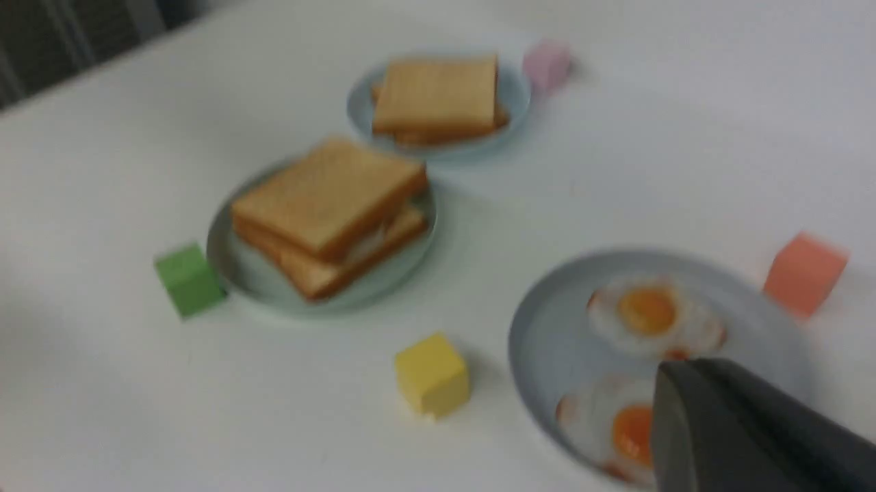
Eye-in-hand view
The yellow cube located at [430, 364]: how wide (m)? Digits only. 0.04
What's the real length of the green cube located at [187, 275], longest dimension (m)? Digits only. 0.05
Between the yellow cube located at [430, 364] and the green cube located at [187, 275], which is nearer the lens? yellow cube
How far away from the viewer does the grey plate located at [250, 277] sit (m)? Digits only. 0.49
